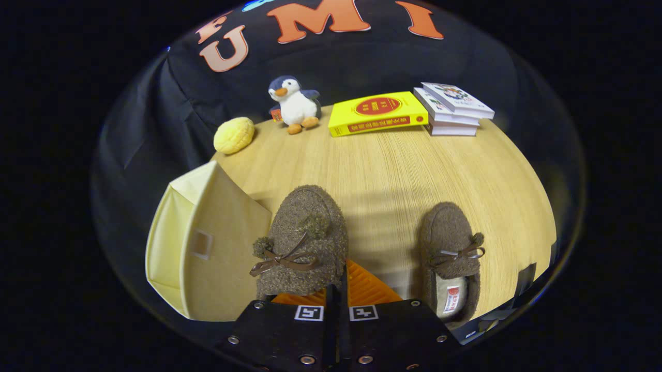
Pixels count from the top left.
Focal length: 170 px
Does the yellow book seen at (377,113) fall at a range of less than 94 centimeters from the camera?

yep

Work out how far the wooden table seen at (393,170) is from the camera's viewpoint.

33.6 centimeters or so.

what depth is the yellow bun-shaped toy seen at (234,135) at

Somewhere near 47.7 centimeters.

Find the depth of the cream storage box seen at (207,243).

Approximately 14.8 centimeters.

